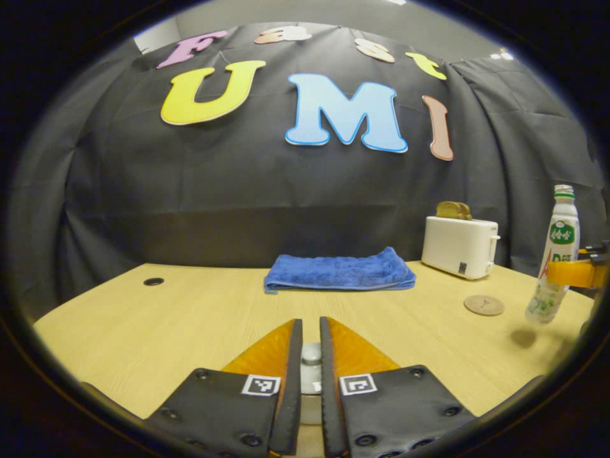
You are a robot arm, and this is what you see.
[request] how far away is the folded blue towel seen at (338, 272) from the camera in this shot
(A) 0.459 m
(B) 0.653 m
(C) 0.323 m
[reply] (A)
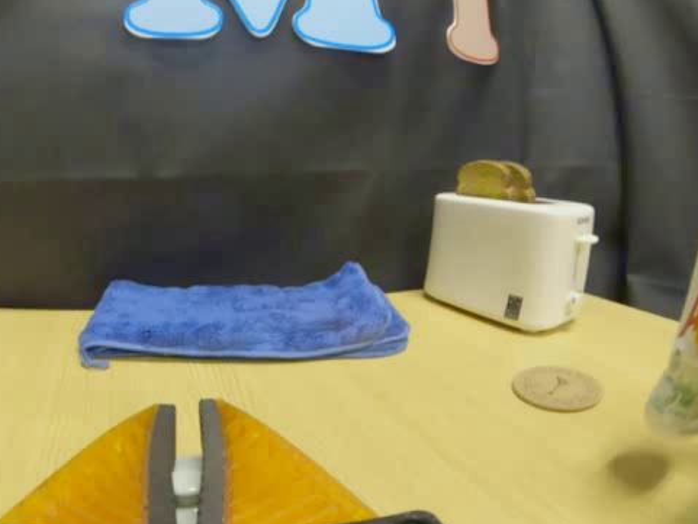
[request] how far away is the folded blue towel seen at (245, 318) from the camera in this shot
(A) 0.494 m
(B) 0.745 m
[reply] (A)
